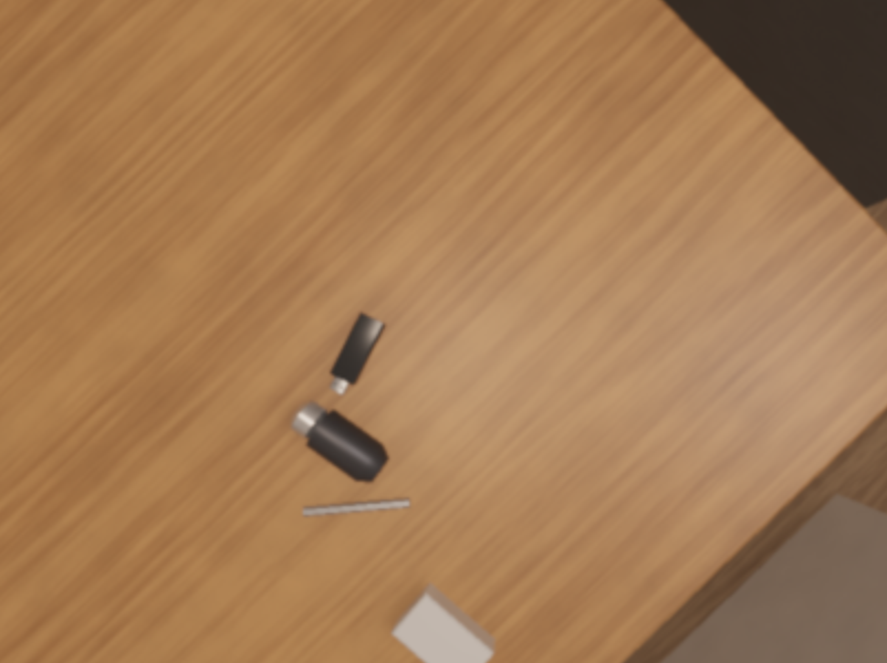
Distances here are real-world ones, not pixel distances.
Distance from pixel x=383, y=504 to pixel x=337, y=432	5 centimetres
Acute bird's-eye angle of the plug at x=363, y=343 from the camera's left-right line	63°
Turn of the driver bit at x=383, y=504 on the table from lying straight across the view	5°
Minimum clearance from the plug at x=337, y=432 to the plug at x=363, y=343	1 centimetre
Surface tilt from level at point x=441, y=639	0°
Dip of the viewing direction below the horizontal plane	85°
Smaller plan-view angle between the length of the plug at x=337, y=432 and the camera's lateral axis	35°
